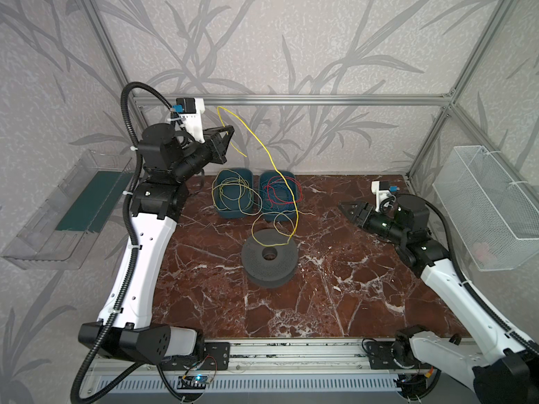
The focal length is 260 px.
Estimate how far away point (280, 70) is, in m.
0.91
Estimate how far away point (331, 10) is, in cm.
76.9
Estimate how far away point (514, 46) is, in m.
0.74
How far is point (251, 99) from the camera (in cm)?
138.2
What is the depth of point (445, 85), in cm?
94.5
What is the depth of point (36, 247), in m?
0.60
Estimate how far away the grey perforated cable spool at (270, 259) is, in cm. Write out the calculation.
Actual span ≈ 19.1 cm
Endpoints: (242, 259), (297, 259)
Span in pixels = 297 - 242 = 55 px
Depth = focal length * actual span / span in pixels = 260 * 19.1 / 55 = 90.3 cm
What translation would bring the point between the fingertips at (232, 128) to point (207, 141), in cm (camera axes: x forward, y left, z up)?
-8.7, 3.7, -5.1
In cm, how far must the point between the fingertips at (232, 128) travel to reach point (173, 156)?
19.7
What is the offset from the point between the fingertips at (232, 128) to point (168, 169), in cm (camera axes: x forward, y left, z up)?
-15.7, 8.9, -11.6
